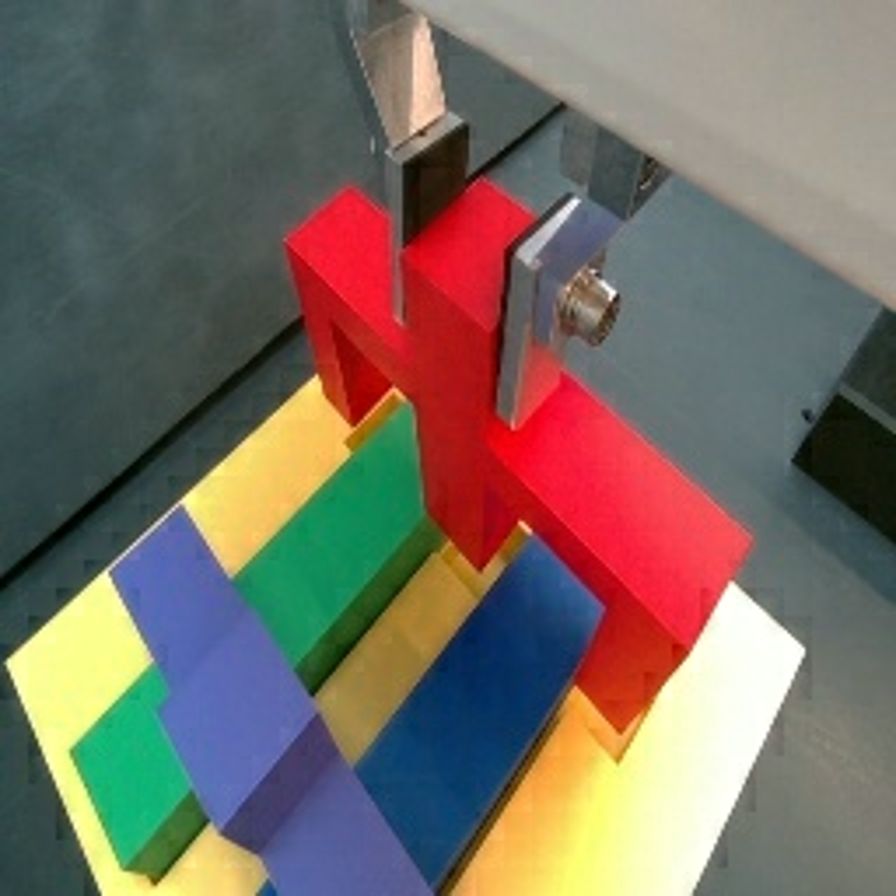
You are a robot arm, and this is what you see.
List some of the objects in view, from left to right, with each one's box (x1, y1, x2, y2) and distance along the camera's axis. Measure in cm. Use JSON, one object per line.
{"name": "green block", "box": [74, 668, 206, 882], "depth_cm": 17.4}
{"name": "purple block", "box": [112, 508, 245, 690], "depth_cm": 18.9}
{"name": "blue block", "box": [112, 511, 430, 896], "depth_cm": 13.7}
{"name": "purple block", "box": [161, 612, 340, 854], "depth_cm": 13.8}
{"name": "green block", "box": [234, 406, 441, 693], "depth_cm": 21.2}
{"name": "purple block", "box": [262, 756, 430, 896], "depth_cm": 15.6}
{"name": "blue block", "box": [357, 539, 602, 889], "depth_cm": 17.8}
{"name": "yellow board", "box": [455, 584, 805, 896], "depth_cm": 19.3}

